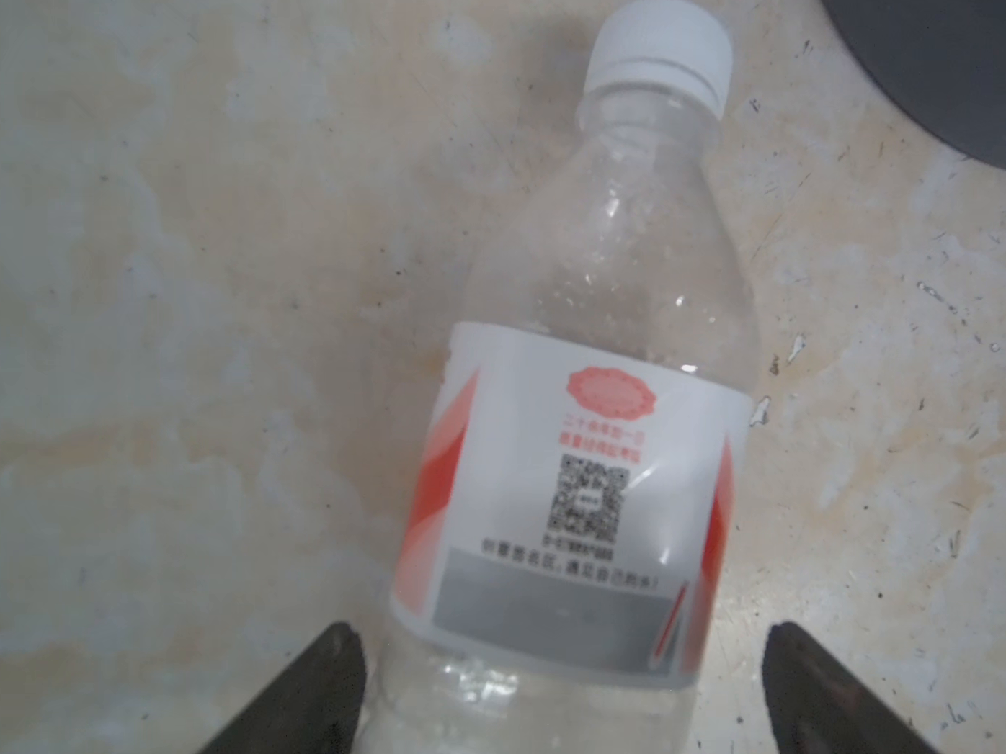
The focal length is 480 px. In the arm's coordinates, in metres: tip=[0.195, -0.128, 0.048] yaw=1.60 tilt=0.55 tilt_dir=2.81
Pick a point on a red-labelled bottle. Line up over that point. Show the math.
Red-labelled bottle: pixel (588, 449)
Spot straight below the gripper: (511, 556)
Gap right in the picture ≈ 0.006 m
Gap up in the picture ≈ 0.035 m
Picture right, in the arm's axes = (cos(yaw), sin(yaw)) = (cos(1.60), sin(1.60)) = (-0.029, 1.000)
Picture up, in the arm's axes = (-sin(yaw), cos(yaw)) = (-1.000, -0.029)
Move = gap right · picture right + gap up · picture up = 0.006 · (-0.029, 1.000) + 0.035 · (-1.000, -0.029) = (-0.035, 0.005) m
Goal = tip + move = (0.195, -0.128) + (-0.035, 0.005) = (0.160, -0.123) m
Distance to move = √((-0.035)² + 0.005²) = 0.035 m
Lined up already (within 0.02 m)? 0.035 ≥ 0.02, so no
